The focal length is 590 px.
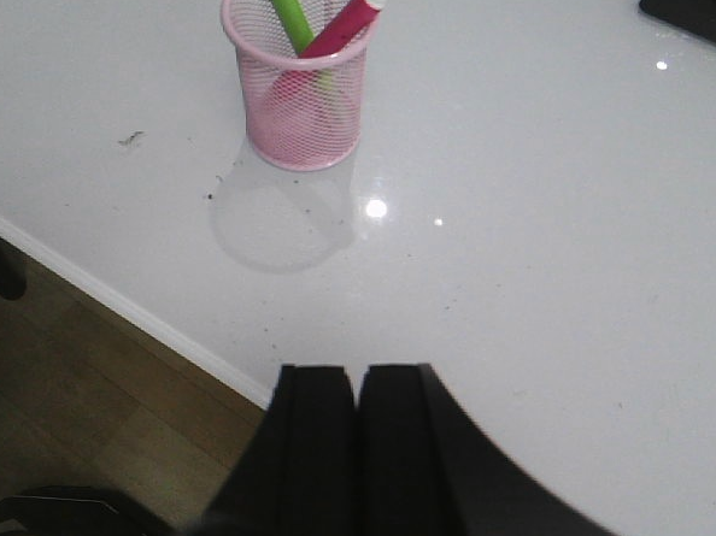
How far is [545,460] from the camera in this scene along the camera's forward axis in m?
0.324

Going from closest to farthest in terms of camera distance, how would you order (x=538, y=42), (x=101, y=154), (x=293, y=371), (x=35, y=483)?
(x=293, y=371) → (x=101, y=154) → (x=538, y=42) → (x=35, y=483)

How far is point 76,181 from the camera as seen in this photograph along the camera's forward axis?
1.278 feet

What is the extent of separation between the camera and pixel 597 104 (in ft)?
1.485

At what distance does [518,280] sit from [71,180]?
0.298m

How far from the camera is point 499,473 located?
8.2cm

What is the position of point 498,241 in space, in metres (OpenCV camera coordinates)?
(0.091, -0.017, 0.388)

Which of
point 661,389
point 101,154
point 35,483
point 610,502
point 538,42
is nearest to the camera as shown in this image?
point 610,502

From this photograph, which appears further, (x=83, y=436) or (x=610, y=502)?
(x=83, y=436)

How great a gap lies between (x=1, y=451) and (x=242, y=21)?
0.987m

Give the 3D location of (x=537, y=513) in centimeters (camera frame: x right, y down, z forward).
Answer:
(2.2, 3.0, 7.4)

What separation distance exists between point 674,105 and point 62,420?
1.055m

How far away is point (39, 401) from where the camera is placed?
1077mm

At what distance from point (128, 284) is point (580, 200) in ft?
0.982

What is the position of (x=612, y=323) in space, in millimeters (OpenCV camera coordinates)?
(154, 33, 365)

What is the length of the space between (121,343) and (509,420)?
38.16 inches

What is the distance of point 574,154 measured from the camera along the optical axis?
0.427 meters

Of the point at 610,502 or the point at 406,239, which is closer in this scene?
the point at 610,502

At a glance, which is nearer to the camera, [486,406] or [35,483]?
[486,406]

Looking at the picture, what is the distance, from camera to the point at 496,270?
14.88 inches

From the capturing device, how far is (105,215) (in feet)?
1.243

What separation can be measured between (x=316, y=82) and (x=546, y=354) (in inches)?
8.13

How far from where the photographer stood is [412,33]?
0.478 m
